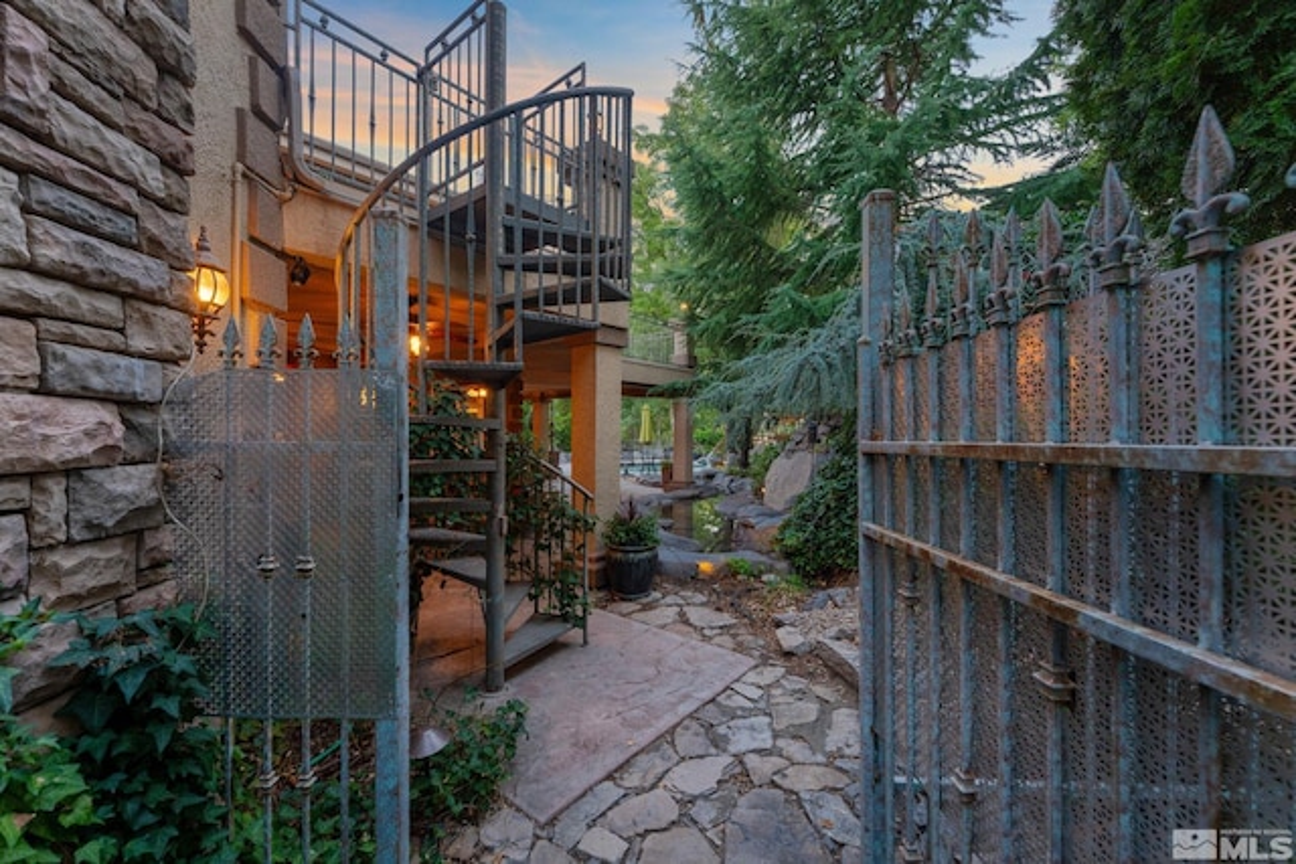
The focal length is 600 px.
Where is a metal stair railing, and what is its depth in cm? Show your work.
Location: (527, 233)
Edges: (361, 338), (628, 128)
Apparent size = √((628 - 361)² + (338 - 128)²) = 340 px
Real size ≈ 198.2 cm
Depth = focal length · real size / apparent size = 600 · 198.2 / 340 = 349.8 cm
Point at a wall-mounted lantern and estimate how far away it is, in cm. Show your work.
Location: (207, 290)
Edges: (201, 353), (205, 227)
Apparent size = √((205 - 201)² + (353 - 227)²) = 126 px
Real size ≈ 49.3 cm
Depth = focal length · real size / apparent size = 600 · 49.3 / 126 = 234.8 cm
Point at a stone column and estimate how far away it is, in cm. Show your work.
Location: (598, 423)
Edges: (592, 342), (600, 516)
Apparent size = √((600 - 592)² + (516 - 342)²) = 174 px
Real size ≈ 144.2 cm
Depth = focal length · real size / apparent size = 600 · 144.2 / 174 = 497.2 cm
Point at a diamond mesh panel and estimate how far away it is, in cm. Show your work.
Location: (288, 537)
Edges: (264, 371), (312, 715)
Apparent size = √((312 - 264)² + (715 - 371)²) = 347 px
Real size ≈ 101.2 cm
Depth = focal length · real size / apparent size = 600 · 101.2 / 347 = 175.0 cm
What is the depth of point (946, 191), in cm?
558.4
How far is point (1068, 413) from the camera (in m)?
1.281
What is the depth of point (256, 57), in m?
2.749
